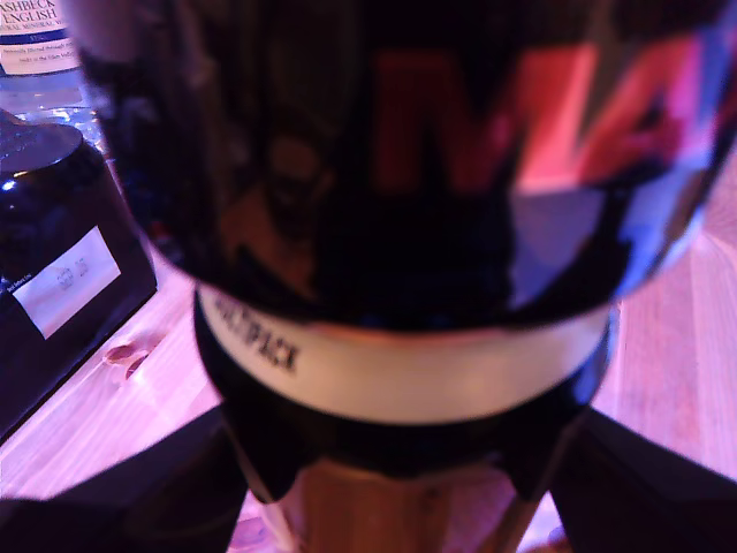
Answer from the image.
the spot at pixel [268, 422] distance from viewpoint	65mm
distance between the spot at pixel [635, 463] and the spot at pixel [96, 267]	320mm
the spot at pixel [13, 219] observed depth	270mm
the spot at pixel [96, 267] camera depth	321mm
